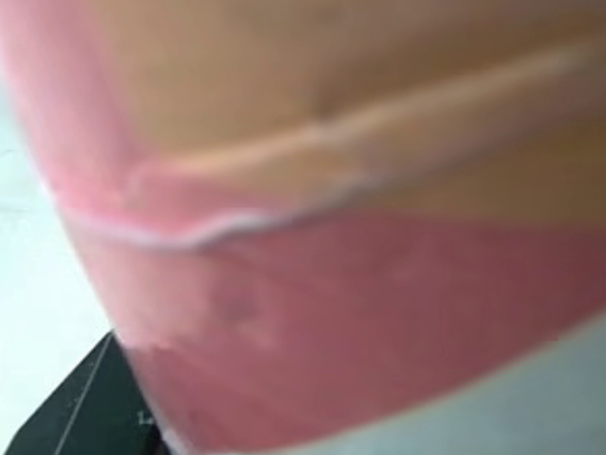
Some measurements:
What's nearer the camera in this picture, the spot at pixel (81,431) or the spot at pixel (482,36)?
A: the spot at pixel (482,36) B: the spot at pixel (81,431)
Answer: A: the spot at pixel (482,36)
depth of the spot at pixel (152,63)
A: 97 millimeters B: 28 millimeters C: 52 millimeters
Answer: C: 52 millimeters
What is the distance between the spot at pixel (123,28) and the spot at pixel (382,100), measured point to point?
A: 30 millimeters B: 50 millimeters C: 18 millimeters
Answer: C: 18 millimeters
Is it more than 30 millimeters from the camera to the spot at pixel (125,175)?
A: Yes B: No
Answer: A: Yes
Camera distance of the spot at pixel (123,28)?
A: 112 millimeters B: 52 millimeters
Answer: B: 52 millimeters
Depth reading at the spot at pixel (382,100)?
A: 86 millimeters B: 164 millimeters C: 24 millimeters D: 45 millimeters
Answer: D: 45 millimeters
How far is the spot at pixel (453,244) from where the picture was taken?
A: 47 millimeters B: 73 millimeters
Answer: A: 47 millimeters
